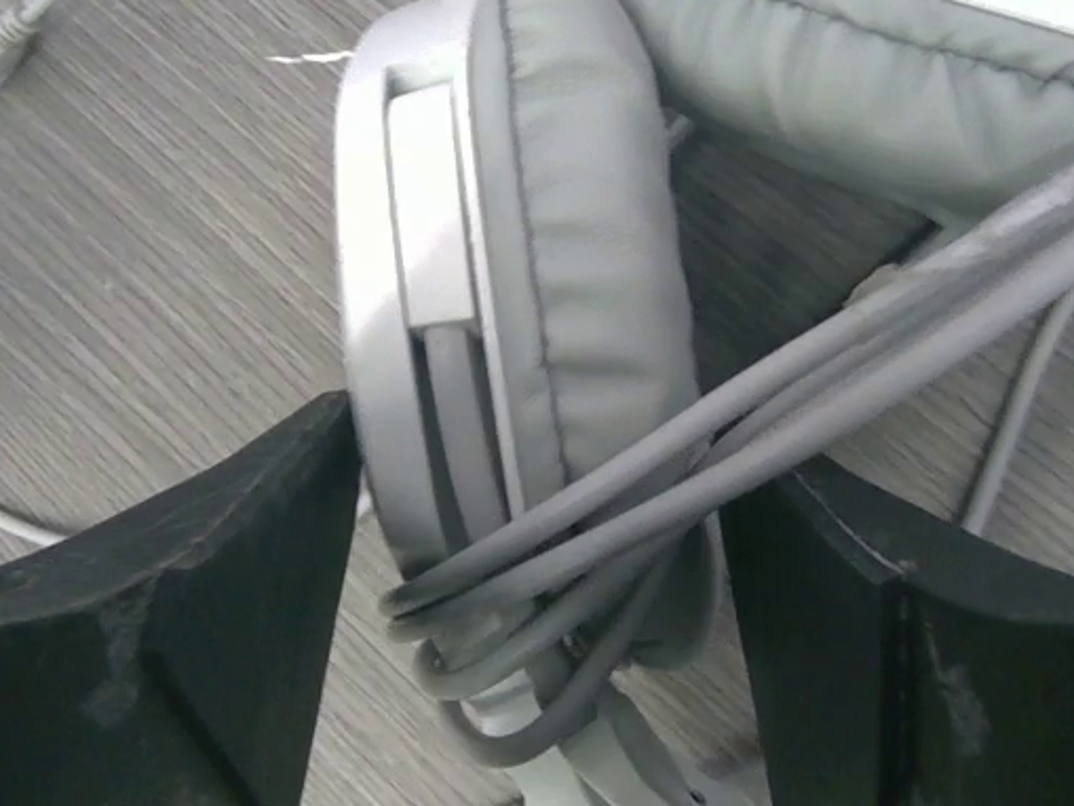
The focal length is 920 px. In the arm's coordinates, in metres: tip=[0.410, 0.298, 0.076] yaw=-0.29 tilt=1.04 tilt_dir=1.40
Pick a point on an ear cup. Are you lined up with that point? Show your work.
Ear cup: at (566, 110)
Going straight down, the gripper lands at: (533, 421)
Offset right in the image: about 0.013 m
Offset up in the image: about 0.035 m
Image right, in the arm's axes = (cos(yaw), sin(yaw)) = (cos(-0.29), sin(-0.29)) = (0.958, -0.286)
Image up, in the arm's axes = (-sin(yaw), cos(yaw)) = (0.286, 0.958)
Move = offset right * image right + offset up * image up = 0.013 * (0.958, -0.286) + 0.035 * (0.286, 0.958) = (0.022, 0.030) m
New position = tip + move = (0.410, 0.298) + (0.022, 0.030) = (0.432, 0.328) m
Distance to move = sqrt(0.022^2 + 0.030^2) = 0.037 m
Lined up (within 0.02 m)? 0.037 >= 0.02, so no
